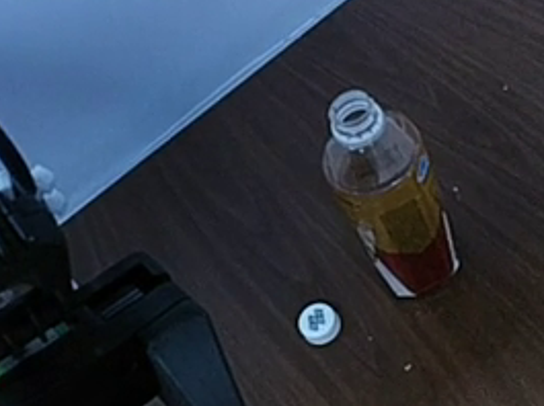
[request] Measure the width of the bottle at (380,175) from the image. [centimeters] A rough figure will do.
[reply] About 6cm across.
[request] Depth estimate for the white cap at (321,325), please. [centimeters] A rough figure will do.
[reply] Around 50cm.
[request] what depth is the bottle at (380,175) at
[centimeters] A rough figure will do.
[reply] The bottle at (380,175) sits about 40cm away.
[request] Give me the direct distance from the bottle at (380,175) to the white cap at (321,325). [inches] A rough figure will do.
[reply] Roughly 6in in a straight line.
